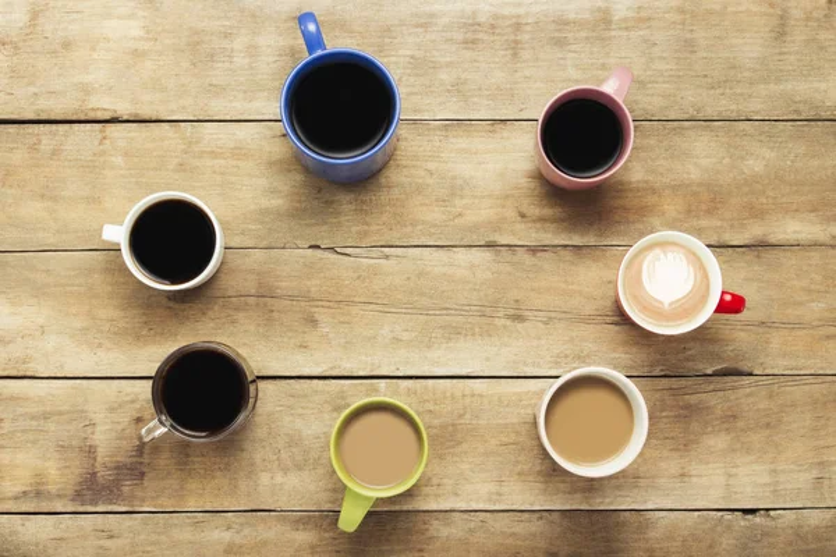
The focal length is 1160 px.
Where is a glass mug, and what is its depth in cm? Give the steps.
Location: (201, 393)
Endpoints: (140, 432), (248, 365)
Size in the image = sqrt((248 - 140)^2 + (432 - 365)^2) = 127 px
Actual size ≈ 10.4 cm
Depth = focal length * actual size / size in the image = 1160 * 10.4 / 127 = 95.0 cm
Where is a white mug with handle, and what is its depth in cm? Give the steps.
Location: (128, 251)
Endpoints: (103, 227), (222, 255)
Size in the image = sqrt((222 - 103)^2 + (255 - 227)^2) = 122 px
Actual size ≈ 9.9 cm
Depth = focal length * actual size / size in the image = 1160 * 9.9 / 122 = 94.1 cm
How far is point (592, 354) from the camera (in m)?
0.990
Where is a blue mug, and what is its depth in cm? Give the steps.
Location: (330, 57)
Endpoints: (308, 11), (357, 181)
Size in the image = sqrt((357 - 308)^2 + (181 - 11)^2) = 177 px
Actual size ≈ 14.2 cm
Depth = focal length * actual size / size in the image = 1160 * 14.2 / 177 = 93.1 cm
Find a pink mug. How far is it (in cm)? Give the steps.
Location: (609, 102)
Endpoints: (555, 184), (626, 68)
Size in the image = sqrt((626 - 555)^2 + (184 - 68)^2) = 136 px
Actual size ≈ 11.1 cm
Depth = focal length * actual size / size in the image = 1160 * 11.1 / 136 = 94.7 cm
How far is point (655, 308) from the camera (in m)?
0.973
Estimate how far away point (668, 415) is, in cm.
99.2
